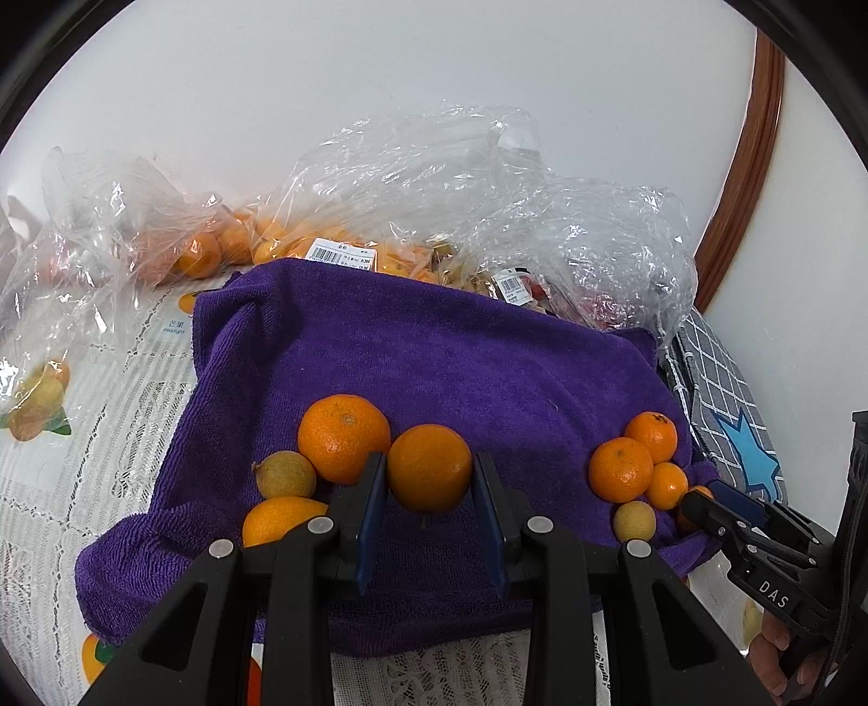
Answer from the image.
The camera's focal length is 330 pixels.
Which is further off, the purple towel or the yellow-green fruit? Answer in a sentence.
Out of the purple towel and the yellow-green fruit, the one further from the camera is the purple towel.
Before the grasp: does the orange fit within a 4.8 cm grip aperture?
Yes
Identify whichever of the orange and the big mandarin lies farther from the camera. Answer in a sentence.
Depth comparison of the orange and the big mandarin: the farther is the big mandarin.
